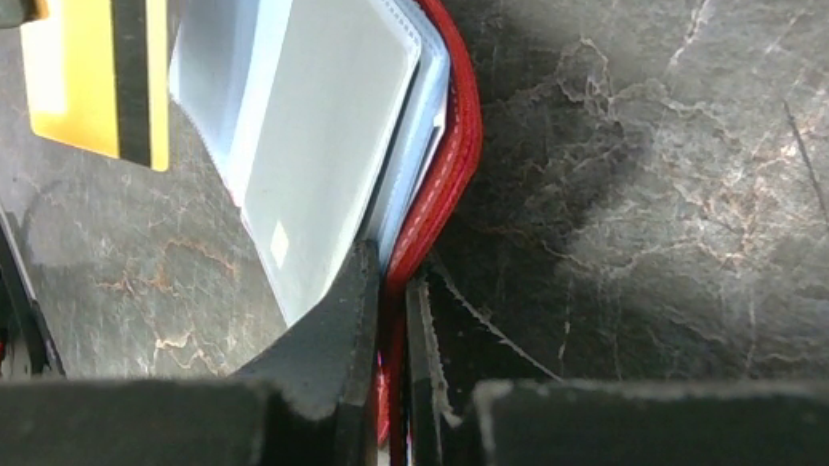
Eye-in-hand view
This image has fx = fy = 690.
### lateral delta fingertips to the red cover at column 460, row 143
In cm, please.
That's 1.1 centimeters right.

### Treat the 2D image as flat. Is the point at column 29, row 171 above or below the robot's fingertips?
In the 2D image, the point at column 29, row 171 is above the robot's fingertips.

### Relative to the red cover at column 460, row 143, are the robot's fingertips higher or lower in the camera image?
In the camera image, the robot's fingertips appear lower than the red cover at column 460, row 143.

